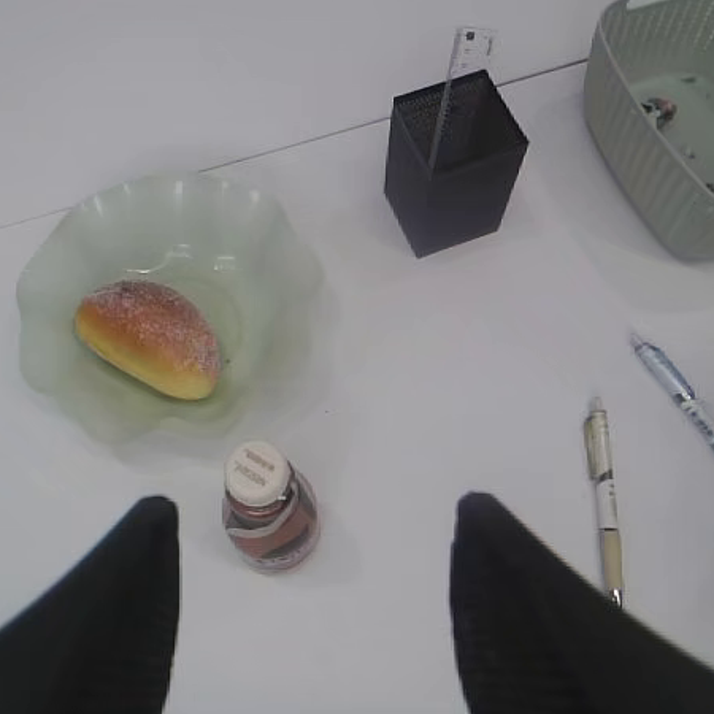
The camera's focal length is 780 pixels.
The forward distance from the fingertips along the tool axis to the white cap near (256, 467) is 23.6cm.
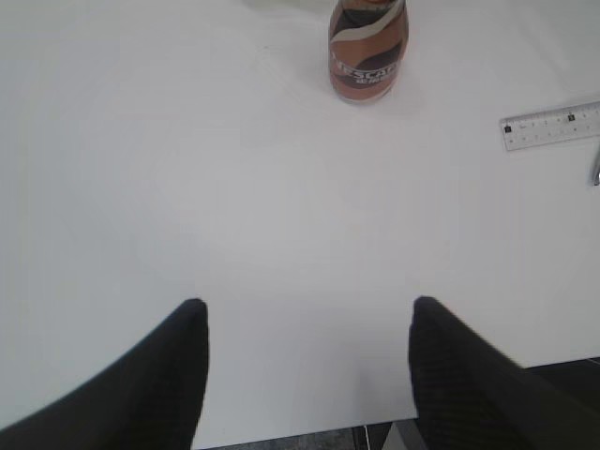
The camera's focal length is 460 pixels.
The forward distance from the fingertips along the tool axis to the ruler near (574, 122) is 28.6cm.
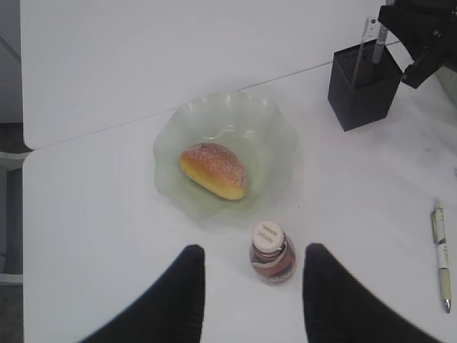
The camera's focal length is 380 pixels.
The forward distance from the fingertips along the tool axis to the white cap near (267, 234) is 23.5cm.
